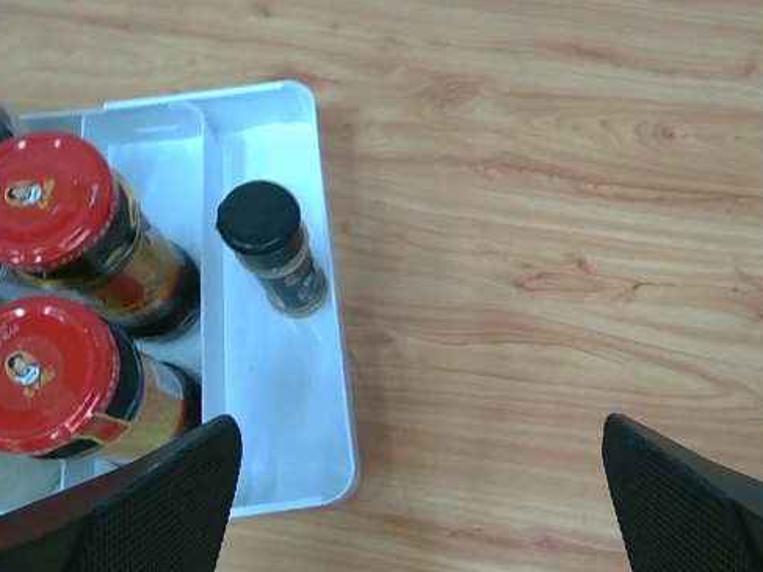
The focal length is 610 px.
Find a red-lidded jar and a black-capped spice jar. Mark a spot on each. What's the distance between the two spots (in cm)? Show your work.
Red-lidded jar: pixel (49, 381), depth ≈ 24.1 cm
Black-capped spice jar: pixel (262, 228), depth ≈ 29.6 cm
Gap across the image ≈ 10.1 cm
Depth gap = 29.6 - 24.1 = 5.5 cm
Distance = sqrt(gap across the image^2 + depth gap^2) = sqrt(10.1^2 + 5.5^2) = 11.5 cm
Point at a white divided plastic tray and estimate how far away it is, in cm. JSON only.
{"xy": [271, 369], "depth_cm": 38.4}
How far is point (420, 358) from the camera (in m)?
0.390
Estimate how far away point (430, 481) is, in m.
0.369
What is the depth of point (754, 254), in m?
0.412
